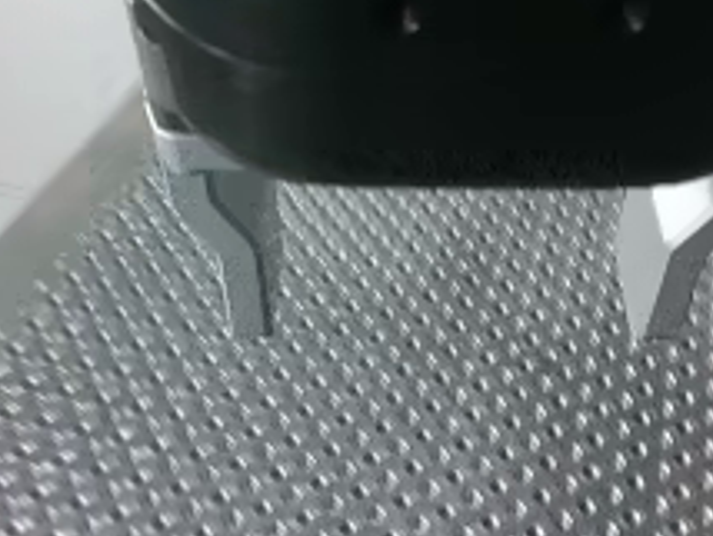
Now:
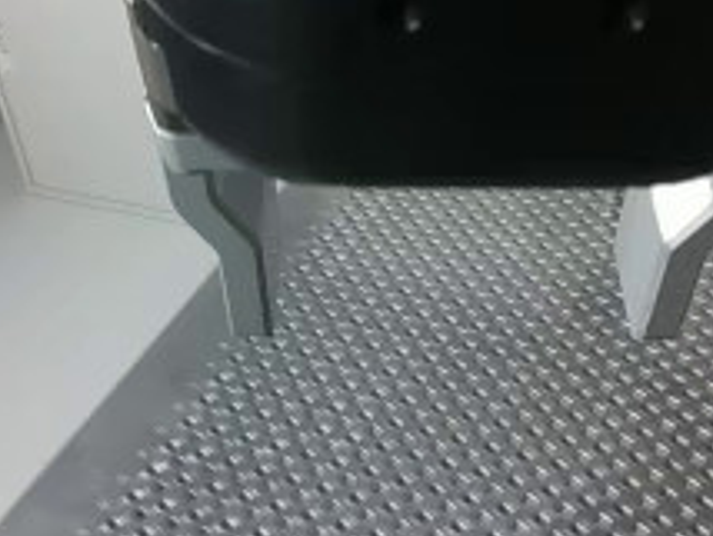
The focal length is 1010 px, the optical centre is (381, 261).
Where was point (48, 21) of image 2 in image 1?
out of view
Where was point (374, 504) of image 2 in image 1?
[181, 526]
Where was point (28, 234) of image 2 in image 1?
out of view
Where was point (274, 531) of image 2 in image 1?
out of view
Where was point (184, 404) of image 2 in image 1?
out of view
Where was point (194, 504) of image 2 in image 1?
out of view
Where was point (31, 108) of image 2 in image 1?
out of view
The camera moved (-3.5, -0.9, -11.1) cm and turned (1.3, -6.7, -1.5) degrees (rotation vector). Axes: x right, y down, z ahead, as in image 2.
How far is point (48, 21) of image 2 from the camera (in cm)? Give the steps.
In image 1: out of view, so can't triangulate
Estimated depth ≈ 179.4 cm
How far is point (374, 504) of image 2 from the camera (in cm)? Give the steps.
In image 1: (181, 526)
Lens distortion: small
Corrected for the turn = (181, 526) rotated by (-1.3, 6.7, 1.5) degrees = (294, 542)
Parallax in x = 294 − 374 = -80 px
Pixels from centre = 294 − 381 = -87 px
Depth = (focal length × move right − pixels from centre × move ahead) ÷ parallax = (1010 × (-3.5) − (-87) × (-11.1)) ÷ (-80) = (-3535 − 965.7) ÷ (-80) = -4500.7 ÷ (-80) = 56.3 cm
